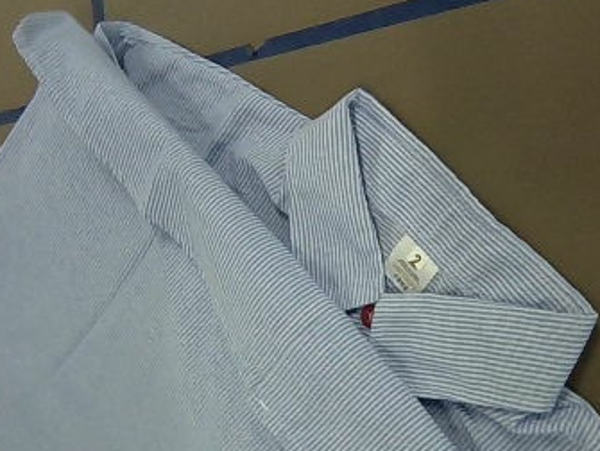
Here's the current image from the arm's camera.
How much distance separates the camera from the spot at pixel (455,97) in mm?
The spot at pixel (455,97) appears at a camera distance of 388 mm.
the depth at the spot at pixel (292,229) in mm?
Measured from the camera, the spot at pixel (292,229) is 428 mm away.
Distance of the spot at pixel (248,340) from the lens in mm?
The image puts the spot at pixel (248,340) at a depth of 417 mm.
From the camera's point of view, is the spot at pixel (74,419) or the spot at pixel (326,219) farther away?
Between the spot at pixel (326,219) and the spot at pixel (74,419), the greater distance from the camera belongs to the spot at pixel (74,419).
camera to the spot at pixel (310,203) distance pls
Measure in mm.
The camera's distance to the spot at pixel (310,203) comes out to 422 mm.
